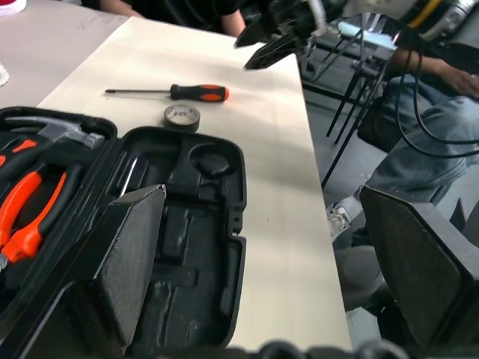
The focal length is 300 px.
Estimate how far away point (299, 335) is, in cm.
24.0
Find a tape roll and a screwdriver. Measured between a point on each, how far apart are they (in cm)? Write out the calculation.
Tape roll: pixel (182, 117), depth ≈ 39.7 cm
Screwdriver: pixel (200, 93), depth ≈ 44.7 cm
Offset across the image ≈ 5.1 cm
Depth offset = 44.7 - 39.7 = 5.0 cm
Total distance = √(offset across the image² + depth offset²) = √(5.1² + 5.0²) = 7.1 cm
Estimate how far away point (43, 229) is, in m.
0.233
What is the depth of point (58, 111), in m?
0.334
